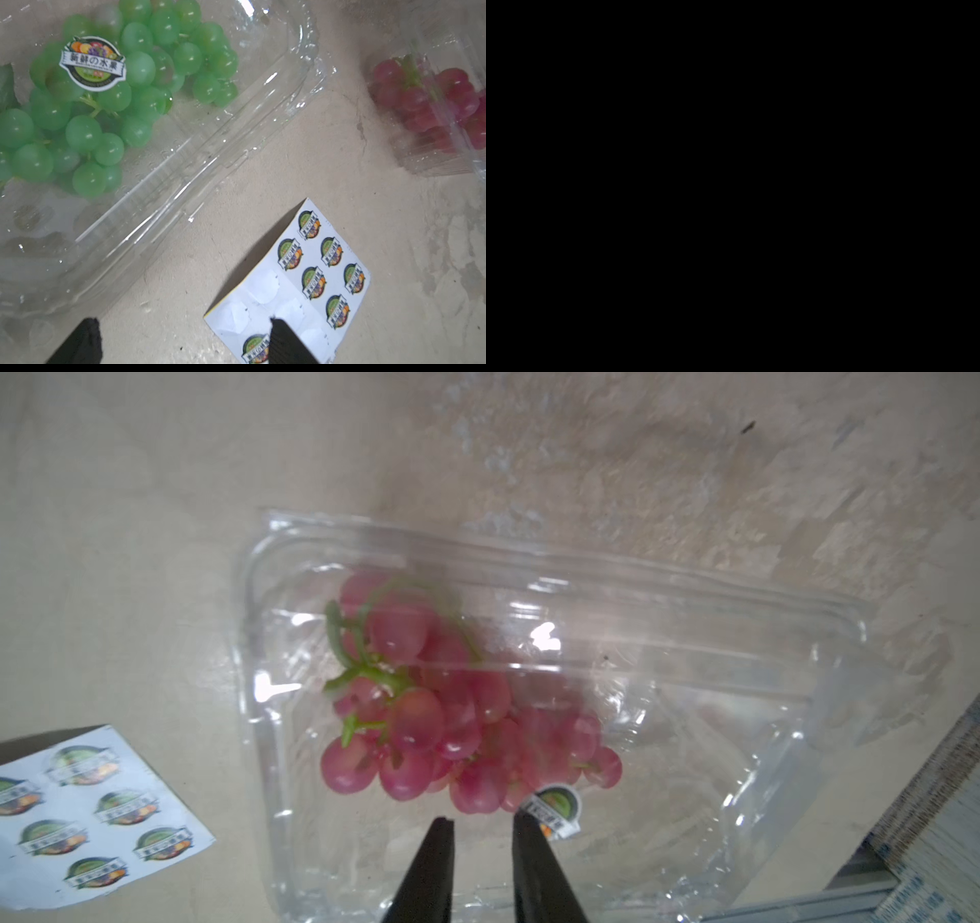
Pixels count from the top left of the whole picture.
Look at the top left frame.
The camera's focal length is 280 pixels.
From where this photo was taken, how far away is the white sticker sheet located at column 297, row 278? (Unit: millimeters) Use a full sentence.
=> The white sticker sheet located at column 297, row 278 is at a depth of 212 millimeters.
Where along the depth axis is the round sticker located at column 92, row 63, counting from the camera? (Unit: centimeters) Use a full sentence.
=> The round sticker located at column 92, row 63 lies at roughly 10.0 centimeters from the camera.
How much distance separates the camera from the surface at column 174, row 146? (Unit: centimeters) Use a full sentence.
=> The distance from the camera to the surface at column 174, row 146 is 19.4 centimeters.
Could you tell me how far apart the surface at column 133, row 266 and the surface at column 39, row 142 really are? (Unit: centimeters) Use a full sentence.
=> The surface at column 39, row 142 lies at a distance from the surface at column 133, row 266 of about 9.0 centimeters.
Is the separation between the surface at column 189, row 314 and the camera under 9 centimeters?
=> no
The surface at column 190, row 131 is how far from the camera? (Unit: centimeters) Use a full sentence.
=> The camera is separated from the surface at column 190, row 131 by 20.0 centimeters.
